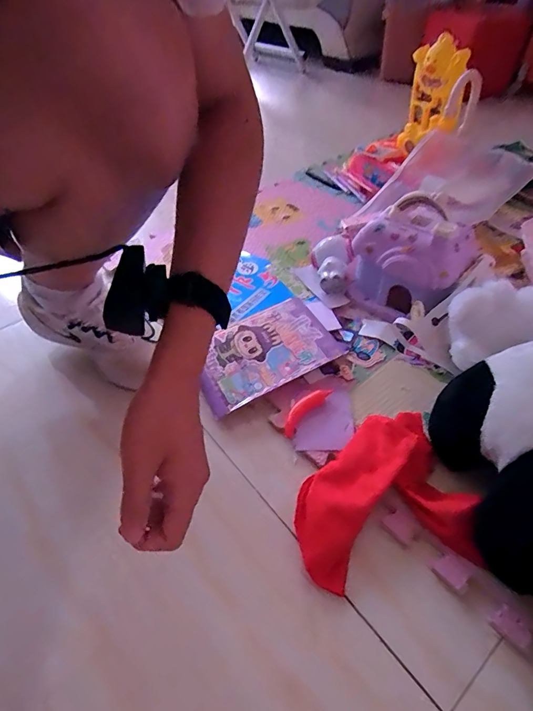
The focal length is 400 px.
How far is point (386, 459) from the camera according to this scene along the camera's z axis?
1.566 feet

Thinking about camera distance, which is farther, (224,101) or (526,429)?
(526,429)

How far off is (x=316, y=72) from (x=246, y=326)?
80.77 inches

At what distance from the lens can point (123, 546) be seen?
18.32 inches

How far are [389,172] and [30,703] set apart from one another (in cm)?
110.3

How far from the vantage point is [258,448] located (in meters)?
0.536

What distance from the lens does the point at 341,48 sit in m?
2.036

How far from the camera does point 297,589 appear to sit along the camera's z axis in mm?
425

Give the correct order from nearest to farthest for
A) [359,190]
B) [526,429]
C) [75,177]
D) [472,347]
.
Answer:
1. [75,177]
2. [526,429]
3. [472,347]
4. [359,190]

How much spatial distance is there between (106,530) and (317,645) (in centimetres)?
26.5

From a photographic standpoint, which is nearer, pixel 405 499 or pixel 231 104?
pixel 231 104

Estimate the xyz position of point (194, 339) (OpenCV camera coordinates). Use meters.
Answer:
(-0.057, -0.013, 0.318)

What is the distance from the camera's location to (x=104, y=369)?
612 millimetres

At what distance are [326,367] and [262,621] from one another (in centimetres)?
34.4

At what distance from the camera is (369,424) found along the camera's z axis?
52.6cm

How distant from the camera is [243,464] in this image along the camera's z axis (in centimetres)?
52.0

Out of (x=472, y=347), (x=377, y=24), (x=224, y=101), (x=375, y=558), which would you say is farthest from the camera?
(x=377, y=24)

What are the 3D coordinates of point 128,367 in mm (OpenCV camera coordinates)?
(-202, 18, 586)

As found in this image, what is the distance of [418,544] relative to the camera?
44.1 centimetres

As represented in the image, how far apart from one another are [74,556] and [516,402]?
51.2 cm

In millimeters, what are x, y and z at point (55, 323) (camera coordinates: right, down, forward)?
(-309, -47, 584)

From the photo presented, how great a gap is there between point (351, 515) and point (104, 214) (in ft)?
1.264

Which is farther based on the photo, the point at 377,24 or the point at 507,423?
the point at 377,24
